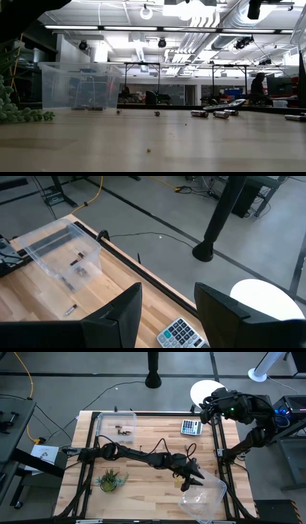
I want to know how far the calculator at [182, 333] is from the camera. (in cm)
52 cm.

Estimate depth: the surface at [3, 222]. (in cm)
205 cm.

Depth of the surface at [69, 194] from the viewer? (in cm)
264 cm.

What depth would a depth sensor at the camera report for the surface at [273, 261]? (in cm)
201 cm.

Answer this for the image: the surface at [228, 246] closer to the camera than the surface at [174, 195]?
Yes.

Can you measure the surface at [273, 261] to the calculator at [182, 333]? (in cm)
209 cm.

